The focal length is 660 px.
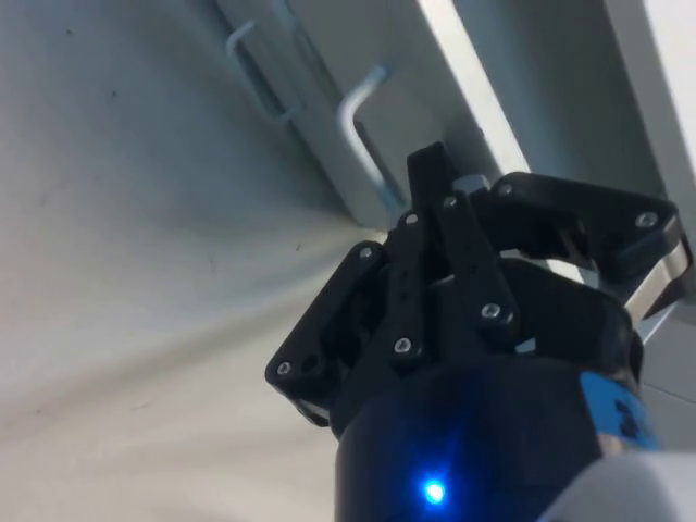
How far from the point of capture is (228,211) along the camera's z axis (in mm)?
525

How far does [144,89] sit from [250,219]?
0.412 ft

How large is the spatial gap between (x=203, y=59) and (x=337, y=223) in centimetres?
17.5

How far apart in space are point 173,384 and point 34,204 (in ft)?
0.564

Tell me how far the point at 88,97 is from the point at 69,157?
43 millimetres

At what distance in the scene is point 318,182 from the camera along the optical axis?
1.843ft

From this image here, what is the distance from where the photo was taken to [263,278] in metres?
0.553

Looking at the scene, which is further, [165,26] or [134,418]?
[134,418]

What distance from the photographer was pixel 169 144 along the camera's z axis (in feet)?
1.608

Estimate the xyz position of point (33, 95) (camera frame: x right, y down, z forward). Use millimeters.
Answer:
(-208, -116, 437)

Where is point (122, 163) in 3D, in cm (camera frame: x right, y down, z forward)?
(-16.3, -7.8, 47.5)

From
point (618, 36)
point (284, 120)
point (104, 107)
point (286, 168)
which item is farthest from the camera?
point (286, 168)

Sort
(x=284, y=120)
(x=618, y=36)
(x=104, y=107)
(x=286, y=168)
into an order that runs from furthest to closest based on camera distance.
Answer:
(x=286, y=168)
(x=284, y=120)
(x=104, y=107)
(x=618, y=36)

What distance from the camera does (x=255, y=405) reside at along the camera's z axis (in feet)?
1.876

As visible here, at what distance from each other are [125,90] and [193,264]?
13.6 cm

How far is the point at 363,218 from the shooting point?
0.563m

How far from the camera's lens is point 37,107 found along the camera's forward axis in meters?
0.440

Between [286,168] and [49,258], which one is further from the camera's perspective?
[286,168]

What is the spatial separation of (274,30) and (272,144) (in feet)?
0.378

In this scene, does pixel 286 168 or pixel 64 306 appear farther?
pixel 286 168

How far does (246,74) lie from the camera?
494 mm

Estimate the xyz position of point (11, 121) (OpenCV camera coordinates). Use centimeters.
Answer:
(-22.1, -9.9, 43.4)

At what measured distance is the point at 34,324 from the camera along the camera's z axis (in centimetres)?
46.6
